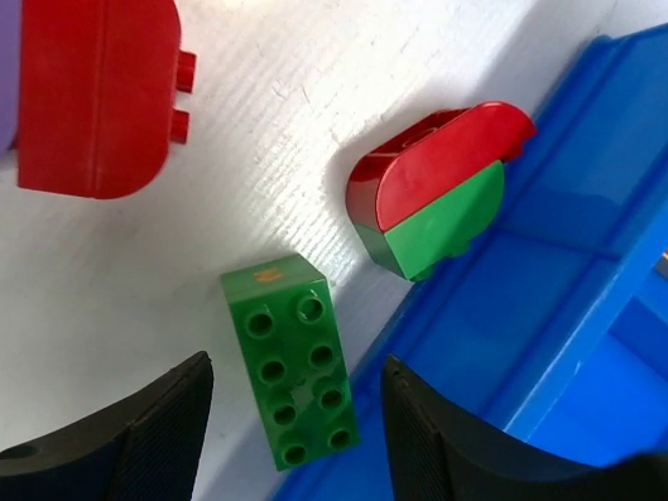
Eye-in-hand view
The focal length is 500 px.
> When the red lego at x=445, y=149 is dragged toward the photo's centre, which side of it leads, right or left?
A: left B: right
A: left
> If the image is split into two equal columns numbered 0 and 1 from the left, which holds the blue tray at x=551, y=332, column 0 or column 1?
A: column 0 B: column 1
B: column 1
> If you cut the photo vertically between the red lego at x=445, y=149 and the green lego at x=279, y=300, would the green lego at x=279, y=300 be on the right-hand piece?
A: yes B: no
B: no
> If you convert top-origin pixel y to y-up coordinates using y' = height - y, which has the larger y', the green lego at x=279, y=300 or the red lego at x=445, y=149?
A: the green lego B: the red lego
B: the red lego
